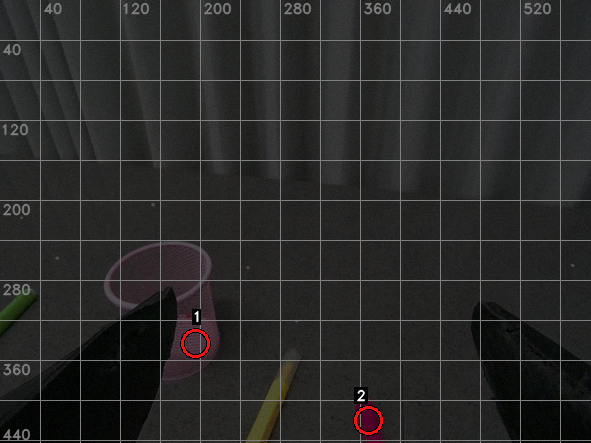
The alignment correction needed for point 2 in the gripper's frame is 5 cm to the right and 21 cm down.
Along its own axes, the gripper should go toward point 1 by 10 cm to the left and 19 cm down.
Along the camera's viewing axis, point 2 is 29 cm out.
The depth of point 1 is 33 cm.
